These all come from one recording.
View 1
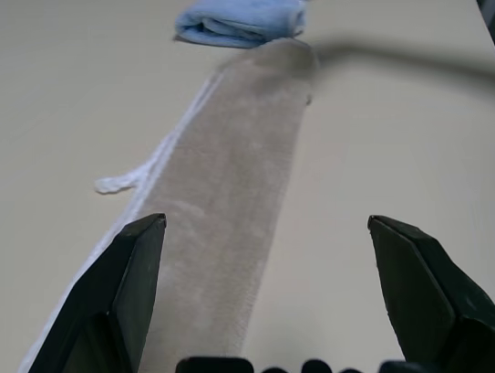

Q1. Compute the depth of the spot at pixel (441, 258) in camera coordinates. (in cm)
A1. 8.7 centimetres.

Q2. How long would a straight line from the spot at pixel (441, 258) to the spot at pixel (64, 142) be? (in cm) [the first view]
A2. 32.7 centimetres.

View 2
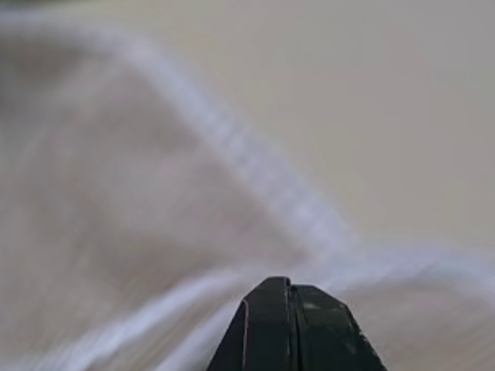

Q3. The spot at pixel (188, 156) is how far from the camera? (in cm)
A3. 24.5 centimetres.

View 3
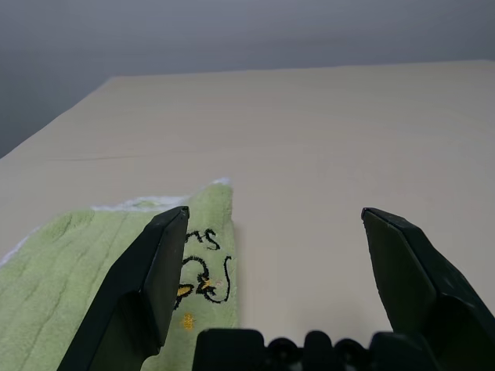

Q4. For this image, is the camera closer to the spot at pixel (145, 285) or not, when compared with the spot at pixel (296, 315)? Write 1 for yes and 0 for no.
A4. 1

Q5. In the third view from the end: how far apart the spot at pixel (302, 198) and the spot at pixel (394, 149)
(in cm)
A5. 10.3 centimetres.

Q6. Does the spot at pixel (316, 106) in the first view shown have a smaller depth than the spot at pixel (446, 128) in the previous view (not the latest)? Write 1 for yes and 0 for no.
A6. 0

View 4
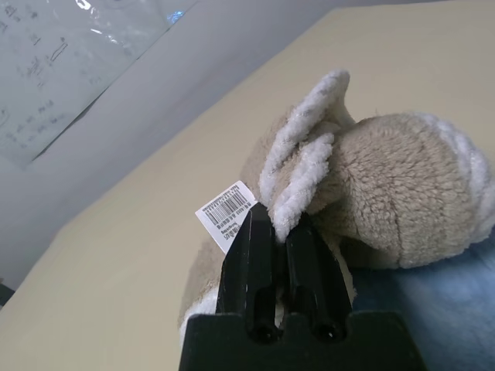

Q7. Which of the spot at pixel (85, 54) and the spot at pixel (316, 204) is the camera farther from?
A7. The spot at pixel (85, 54).

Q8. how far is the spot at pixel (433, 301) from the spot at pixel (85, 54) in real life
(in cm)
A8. 123.8 centimetres.

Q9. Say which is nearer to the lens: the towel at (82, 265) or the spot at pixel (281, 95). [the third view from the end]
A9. The towel at (82, 265).

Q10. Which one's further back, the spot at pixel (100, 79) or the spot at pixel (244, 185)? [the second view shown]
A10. The spot at pixel (100, 79).

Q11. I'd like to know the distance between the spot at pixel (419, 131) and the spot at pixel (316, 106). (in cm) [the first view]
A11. 9.9 centimetres.

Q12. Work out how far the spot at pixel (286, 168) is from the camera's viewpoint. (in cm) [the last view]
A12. 11.0 centimetres.

